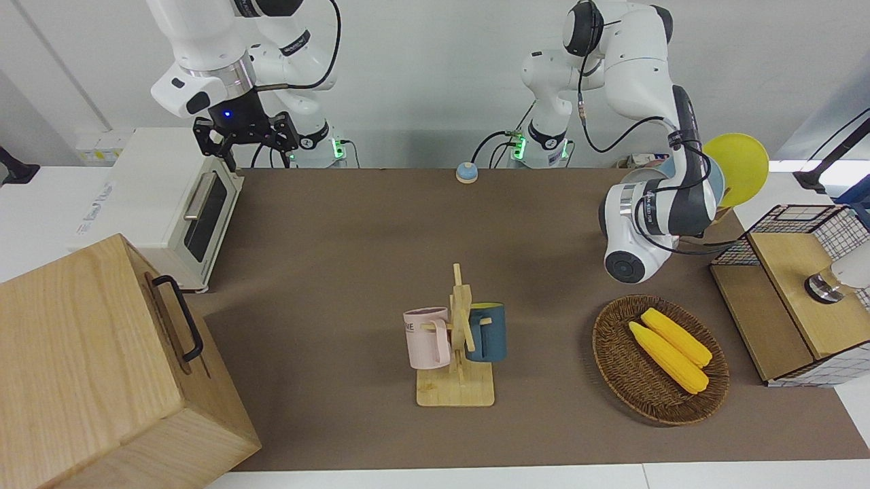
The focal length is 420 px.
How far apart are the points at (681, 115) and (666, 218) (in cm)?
17.7
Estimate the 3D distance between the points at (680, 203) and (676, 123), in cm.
14.1
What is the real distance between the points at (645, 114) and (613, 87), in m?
0.079
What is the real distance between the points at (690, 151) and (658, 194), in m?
0.083
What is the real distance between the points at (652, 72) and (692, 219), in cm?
26.9
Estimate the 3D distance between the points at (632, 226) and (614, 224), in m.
0.029
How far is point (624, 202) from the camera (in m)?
0.744
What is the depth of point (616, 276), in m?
0.767
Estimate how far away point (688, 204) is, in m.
0.670
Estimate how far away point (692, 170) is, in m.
0.684
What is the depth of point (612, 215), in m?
0.760
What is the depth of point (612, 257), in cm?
75.6
